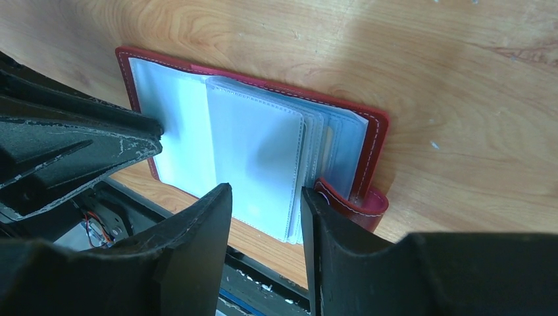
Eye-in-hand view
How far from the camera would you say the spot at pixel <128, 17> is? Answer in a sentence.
The range from the camera to the spot at pixel <128, 17> is 0.153 m.
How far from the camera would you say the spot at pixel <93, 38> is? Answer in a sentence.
The range from the camera to the spot at pixel <93, 38> is 0.178 m.
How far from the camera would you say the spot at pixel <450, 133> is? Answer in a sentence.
The range from the camera to the spot at pixel <450, 133> is 0.107 m.
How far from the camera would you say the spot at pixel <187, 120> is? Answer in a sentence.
The range from the camera to the spot at pixel <187, 120> is 0.168 m.
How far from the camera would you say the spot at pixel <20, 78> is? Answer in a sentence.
The range from the camera to the spot at pixel <20, 78> is 0.143 m.
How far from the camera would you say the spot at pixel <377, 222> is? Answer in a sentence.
The range from the camera to the spot at pixel <377, 222> is 0.133 m.
